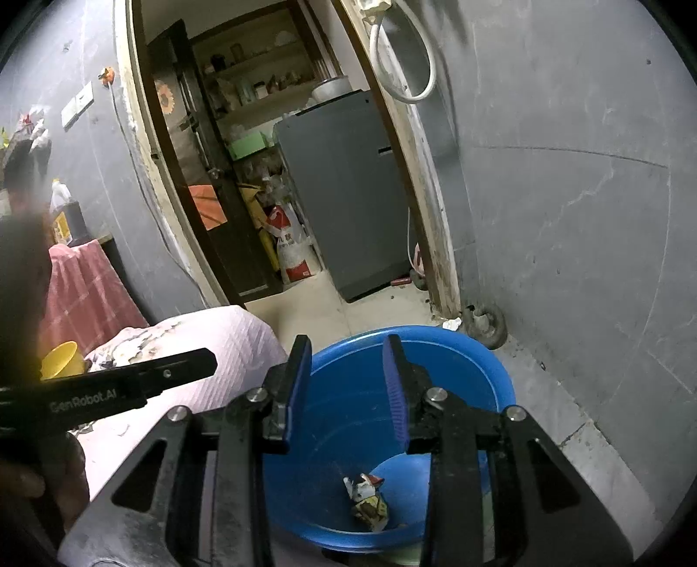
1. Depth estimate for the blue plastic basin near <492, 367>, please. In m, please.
Approximately 0.219 m.
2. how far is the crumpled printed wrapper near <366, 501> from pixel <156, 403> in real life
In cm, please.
Approximately 34.0 cm.
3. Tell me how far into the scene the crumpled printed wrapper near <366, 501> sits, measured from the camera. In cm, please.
Approximately 31.2 cm.
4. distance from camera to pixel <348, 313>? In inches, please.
Approximately 46.5 in.
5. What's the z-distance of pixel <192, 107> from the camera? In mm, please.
Approximately 1143 mm.
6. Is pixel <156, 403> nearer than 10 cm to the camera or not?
No.
